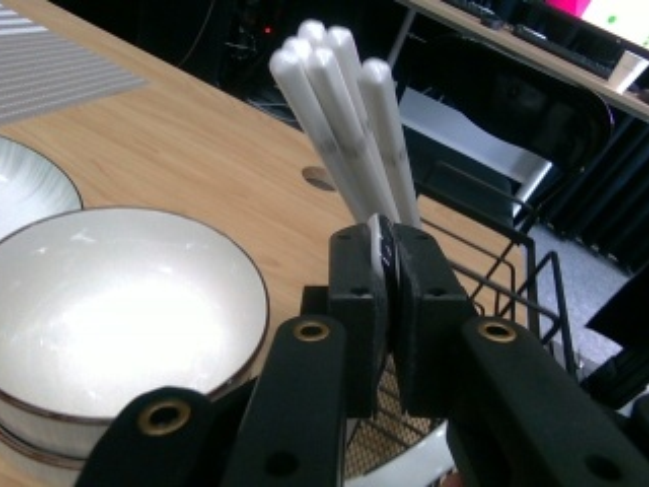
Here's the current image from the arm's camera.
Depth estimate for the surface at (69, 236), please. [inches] ~8 inches
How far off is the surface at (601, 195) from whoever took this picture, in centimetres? ~198 centimetres
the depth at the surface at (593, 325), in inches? ~51 inches
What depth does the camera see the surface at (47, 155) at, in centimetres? ~37 centimetres
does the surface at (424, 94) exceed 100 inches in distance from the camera No
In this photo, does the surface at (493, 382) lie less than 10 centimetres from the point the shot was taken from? Yes
